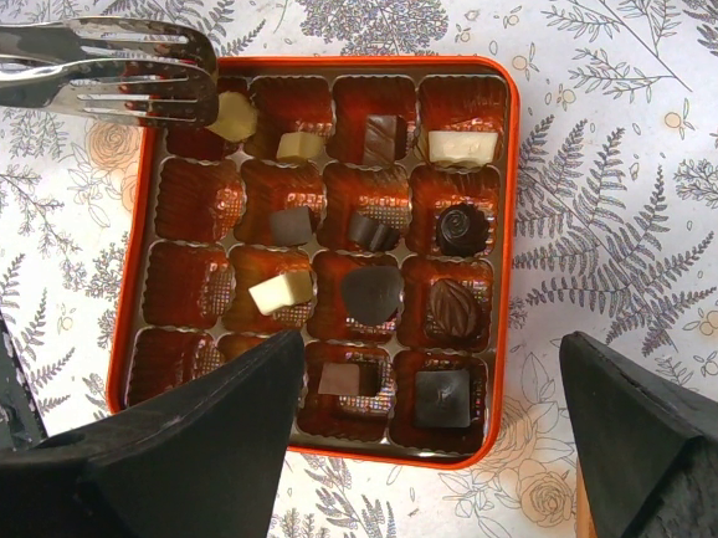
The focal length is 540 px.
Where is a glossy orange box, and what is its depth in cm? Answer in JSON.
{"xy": [214, 184], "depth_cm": 29.4}
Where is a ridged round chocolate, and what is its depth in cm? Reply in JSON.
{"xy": [452, 300], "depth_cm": 27.4}
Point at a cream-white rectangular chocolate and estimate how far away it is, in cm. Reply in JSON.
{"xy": [283, 291], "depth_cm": 26.7}
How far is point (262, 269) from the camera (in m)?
0.276
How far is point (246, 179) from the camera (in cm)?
27.4
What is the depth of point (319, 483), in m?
0.290
